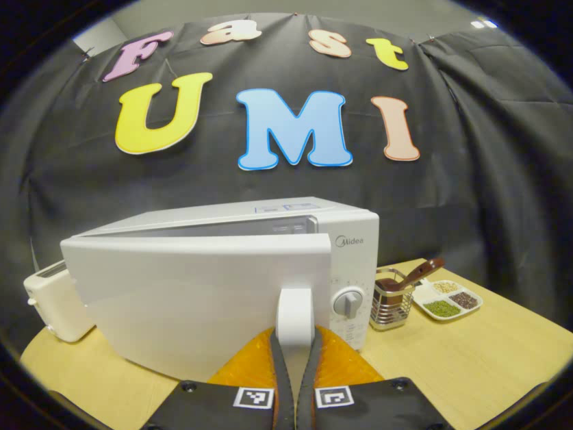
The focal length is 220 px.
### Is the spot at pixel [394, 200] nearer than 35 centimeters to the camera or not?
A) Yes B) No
B)

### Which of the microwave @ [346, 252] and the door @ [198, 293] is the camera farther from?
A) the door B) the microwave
B)

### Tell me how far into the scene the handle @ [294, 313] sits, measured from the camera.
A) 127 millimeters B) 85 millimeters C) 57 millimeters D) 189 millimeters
A)

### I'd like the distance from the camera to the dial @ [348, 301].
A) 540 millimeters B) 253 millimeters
B)

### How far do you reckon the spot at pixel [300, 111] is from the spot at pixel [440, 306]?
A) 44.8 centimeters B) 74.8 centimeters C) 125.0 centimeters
B)

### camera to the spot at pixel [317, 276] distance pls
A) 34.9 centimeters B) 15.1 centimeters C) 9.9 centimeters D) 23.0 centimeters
B)

